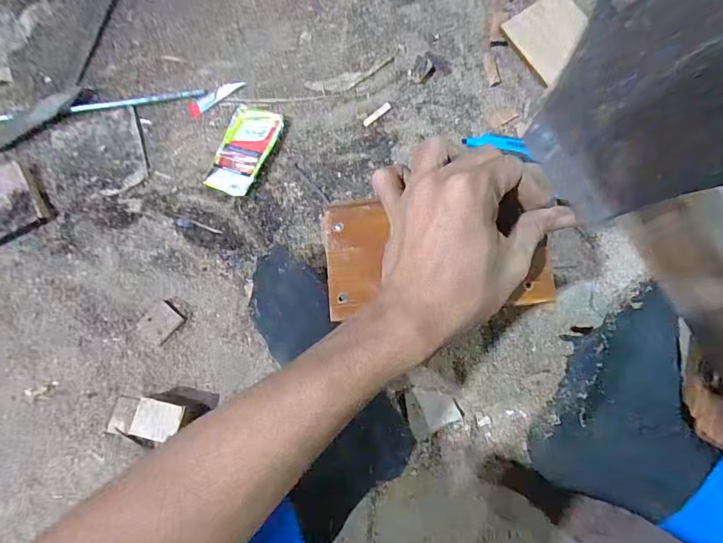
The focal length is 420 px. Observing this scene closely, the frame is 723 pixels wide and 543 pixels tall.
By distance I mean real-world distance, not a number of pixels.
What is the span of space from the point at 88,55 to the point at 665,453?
0.762 metres

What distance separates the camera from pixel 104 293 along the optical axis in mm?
486

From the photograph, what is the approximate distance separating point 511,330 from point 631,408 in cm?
13.2

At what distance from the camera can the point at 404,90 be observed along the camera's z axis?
0.517 metres

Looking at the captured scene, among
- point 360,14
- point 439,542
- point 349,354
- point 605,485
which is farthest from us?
point 360,14

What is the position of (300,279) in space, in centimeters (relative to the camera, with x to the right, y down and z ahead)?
(-6.1, 0.8, 42.2)

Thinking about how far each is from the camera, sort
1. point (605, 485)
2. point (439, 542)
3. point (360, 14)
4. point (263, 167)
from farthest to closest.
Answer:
point (360, 14) > point (263, 167) > point (439, 542) > point (605, 485)

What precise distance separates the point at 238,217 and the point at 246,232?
0.81 inches

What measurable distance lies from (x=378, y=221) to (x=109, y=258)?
36.3 cm

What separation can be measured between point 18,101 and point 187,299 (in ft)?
1.141

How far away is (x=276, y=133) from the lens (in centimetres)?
50.0

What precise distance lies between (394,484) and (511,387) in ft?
0.513

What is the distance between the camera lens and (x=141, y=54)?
0.547m

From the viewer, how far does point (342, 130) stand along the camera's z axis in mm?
507

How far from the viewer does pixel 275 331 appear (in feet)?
1.410

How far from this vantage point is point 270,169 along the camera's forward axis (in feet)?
1.635

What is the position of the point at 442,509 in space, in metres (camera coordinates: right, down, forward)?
(0.081, 0.237, 0.421)

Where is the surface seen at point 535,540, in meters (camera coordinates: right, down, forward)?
(0.173, 0.266, 0.419)

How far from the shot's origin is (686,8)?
0.363 feet

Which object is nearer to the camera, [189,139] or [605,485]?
[605,485]

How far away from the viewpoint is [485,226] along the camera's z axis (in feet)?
0.738

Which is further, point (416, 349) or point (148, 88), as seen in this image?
point (148, 88)
